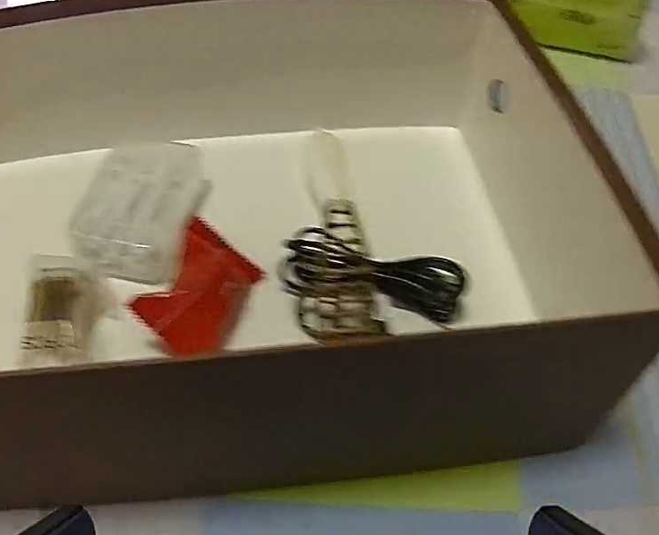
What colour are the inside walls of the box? The inside walls of the box are off-white.
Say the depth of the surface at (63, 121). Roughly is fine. 40 cm
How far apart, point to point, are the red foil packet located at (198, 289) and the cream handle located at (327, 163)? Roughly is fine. 14 cm
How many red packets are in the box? There is one red packet in the box.
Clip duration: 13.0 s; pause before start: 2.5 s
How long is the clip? The clip is 13.0 s long.
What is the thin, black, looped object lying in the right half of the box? It is a bundled-up cable.
